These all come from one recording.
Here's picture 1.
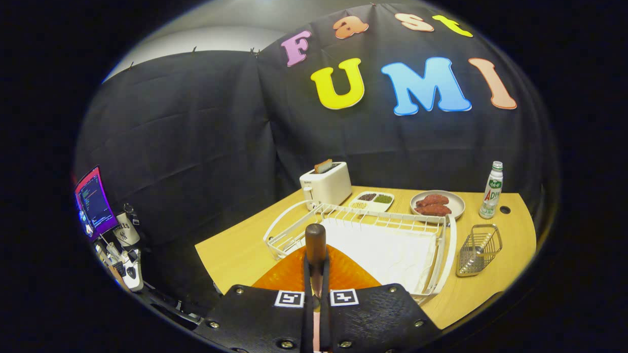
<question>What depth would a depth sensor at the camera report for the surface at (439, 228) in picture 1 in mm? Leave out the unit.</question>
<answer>333</answer>
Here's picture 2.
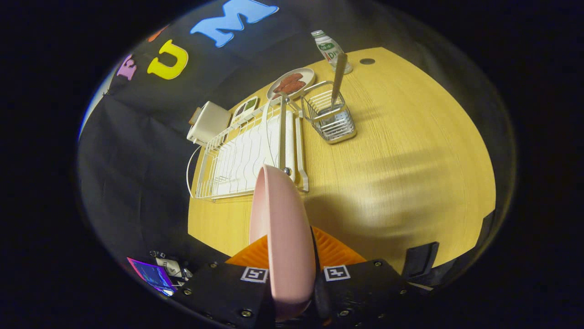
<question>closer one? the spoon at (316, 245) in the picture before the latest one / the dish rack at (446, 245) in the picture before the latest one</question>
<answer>spoon</answer>
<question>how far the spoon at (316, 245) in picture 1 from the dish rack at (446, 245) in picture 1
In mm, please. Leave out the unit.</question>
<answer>379</answer>
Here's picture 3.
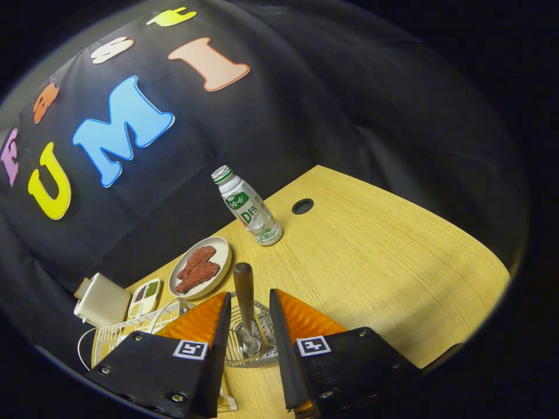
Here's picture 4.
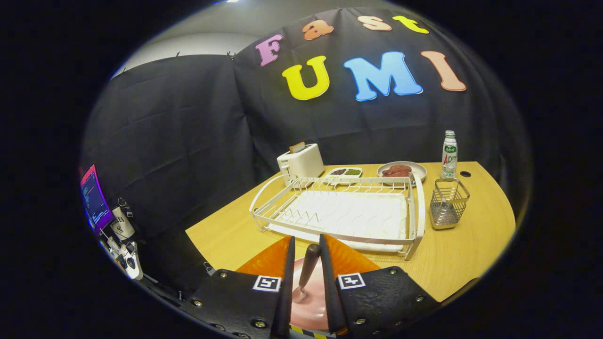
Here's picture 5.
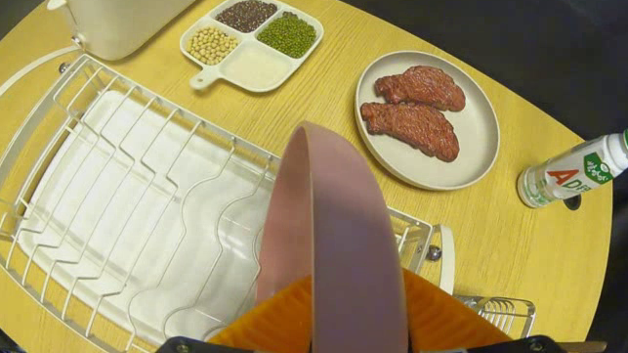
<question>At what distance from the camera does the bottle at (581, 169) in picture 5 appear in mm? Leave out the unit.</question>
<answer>249</answer>
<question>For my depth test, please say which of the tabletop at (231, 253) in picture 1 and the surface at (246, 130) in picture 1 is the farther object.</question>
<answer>surface at (246, 130) in picture 1</answer>
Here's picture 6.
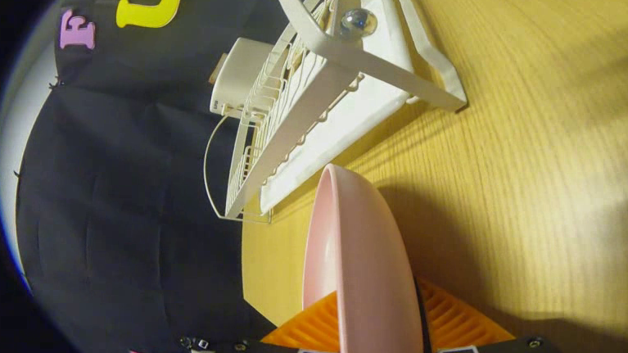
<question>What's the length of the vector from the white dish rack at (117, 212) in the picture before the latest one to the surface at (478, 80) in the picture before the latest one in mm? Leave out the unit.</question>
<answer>504</answer>
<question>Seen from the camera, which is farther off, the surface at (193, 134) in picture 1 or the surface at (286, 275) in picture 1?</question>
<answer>surface at (193, 134) in picture 1</answer>
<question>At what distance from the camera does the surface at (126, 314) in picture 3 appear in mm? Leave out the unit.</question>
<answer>366</answer>
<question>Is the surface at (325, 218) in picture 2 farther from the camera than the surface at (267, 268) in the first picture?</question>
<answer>no</answer>
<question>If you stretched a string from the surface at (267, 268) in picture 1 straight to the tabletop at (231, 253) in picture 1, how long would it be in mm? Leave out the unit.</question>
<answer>172</answer>
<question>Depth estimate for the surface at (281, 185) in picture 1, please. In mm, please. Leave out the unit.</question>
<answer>1183</answer>
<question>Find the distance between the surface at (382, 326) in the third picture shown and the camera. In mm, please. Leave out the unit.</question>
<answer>146</answer>
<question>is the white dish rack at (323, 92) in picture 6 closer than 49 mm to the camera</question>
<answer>no</answer>
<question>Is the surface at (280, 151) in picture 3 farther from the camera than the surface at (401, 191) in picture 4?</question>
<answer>yes</answer>
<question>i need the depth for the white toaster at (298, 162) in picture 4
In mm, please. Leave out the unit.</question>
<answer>598</answer>
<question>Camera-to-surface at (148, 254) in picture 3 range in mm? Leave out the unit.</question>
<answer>529</answer>
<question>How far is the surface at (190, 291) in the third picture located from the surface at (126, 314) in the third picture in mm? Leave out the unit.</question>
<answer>345</answer>
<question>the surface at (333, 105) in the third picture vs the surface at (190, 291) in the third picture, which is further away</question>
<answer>surface at (333, 105) in the third picture</answer>
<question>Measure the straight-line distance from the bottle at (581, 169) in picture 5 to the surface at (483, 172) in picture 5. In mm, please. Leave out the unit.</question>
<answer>115</answer>
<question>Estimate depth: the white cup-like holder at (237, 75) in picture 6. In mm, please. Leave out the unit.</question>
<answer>543</answer>
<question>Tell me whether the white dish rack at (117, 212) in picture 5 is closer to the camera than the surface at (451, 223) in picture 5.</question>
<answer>yes</answer>
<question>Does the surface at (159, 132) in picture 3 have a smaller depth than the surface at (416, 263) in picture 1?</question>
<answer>no</answer>
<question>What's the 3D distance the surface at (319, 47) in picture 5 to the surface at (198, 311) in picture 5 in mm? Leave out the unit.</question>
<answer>381</answer>
